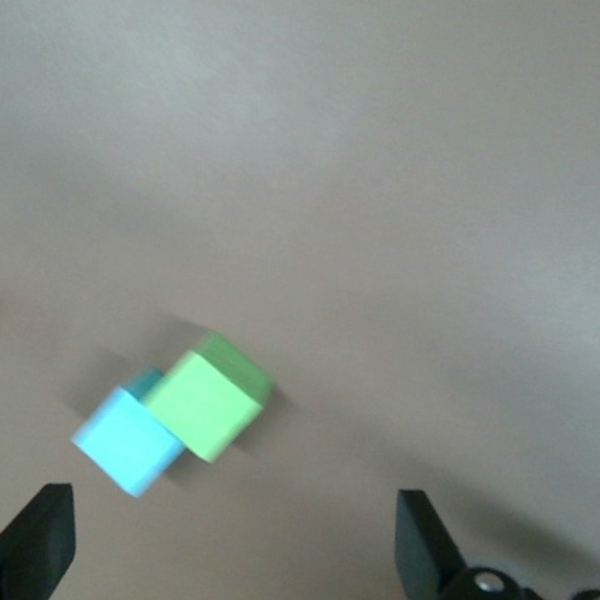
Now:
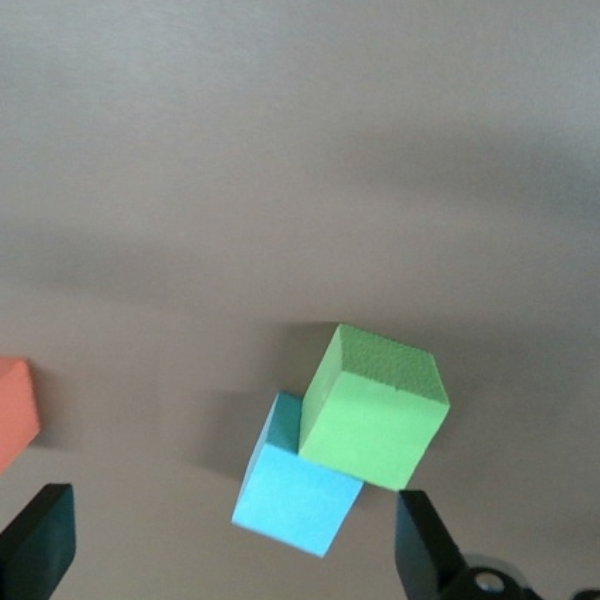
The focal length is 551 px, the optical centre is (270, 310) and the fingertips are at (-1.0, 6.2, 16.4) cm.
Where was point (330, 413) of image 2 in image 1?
[179, 382]
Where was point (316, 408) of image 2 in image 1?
[171, 376]
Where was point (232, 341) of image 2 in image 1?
[132, 315]
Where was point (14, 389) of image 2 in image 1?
out of view
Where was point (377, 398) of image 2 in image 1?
[215, 382]
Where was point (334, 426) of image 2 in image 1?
[178, 392]
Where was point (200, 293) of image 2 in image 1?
[123, 271]
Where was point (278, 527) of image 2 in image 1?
[106, 458]
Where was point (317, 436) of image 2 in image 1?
[163, 396]
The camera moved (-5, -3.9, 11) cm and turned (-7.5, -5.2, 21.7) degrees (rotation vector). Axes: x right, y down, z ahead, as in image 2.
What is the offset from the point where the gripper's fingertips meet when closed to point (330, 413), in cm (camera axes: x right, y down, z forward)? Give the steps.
Match in image 1: (179, 382)
Lens distortion: small
With the camera's turn undone = (179, 382) rotated by (7.5, 5.2, -21.7) degrees = (248, 329)
Disparity in y = 329 − 413 = -84 px
Pixels from centre = 329 − 310 = 19 px
Depth = (focal length × move down − pixels from centre × move ahead) ÷ disparity = (551 × (-3.9) − 19 × 11) ÷ (-84) = (-2148.9 − 209) ÷ (-84) = -2357.9 ÷ (-84) = 28.1 cm
Right of the camera = (x − centre x) × depth ÷ focal length = (330 − 270) × 28.1 ÷ 551 = 3.1 cm
Down from the camera = (y − centre y) × depth ÷ focal length = (413 − 310) × 28.1 ÷ 551 = 5.3 cm
Offset = (right, down, depth) − fingertips = (3.1, 5.3, 28.1) − (-1.0, 6.2, 16.4) = (4.1, -0.9, 11.7) cm
Is that point where the fingertips would close? no
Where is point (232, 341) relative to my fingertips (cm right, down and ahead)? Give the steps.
Match in image 1: (132, 315)
Lens distortion: small
With the camera's turn undone = (132, 315) rotated by (7.5, 5.2, -21.7) degrees = (181, 286)
Disparity in y = 286 − 341 = -55 px
Pixels from centre = 286 − 310 = -24 px
Depth = (focal length × move down − pixels from centre × move ahead) ÷ disparity = (551 × (-3.9) − (-24) × 11) ÷ (-55) = (-2148.9 − (-264)) ÷ (-55) = -1884.9 ÷ (-55) = 34.3 cm
Right of the camera = (x − centre x) × depth ÷ focal length = (232 − 270) × 34.3 ÷ 551 = -2.4 cm
Down from the camera = (y − centre y) × depth ÷ focal length = (341 − 310) × 34.3 ÷ 551 = 1.9 cm
Offset = (right, down, depth) − fingertips = (-2.4, 1.9, 34.3) − (-1.0, 6.2, 16.4) = (-1.4, -4.3, 17.9) cm
Is that point where the fingertips would close? no
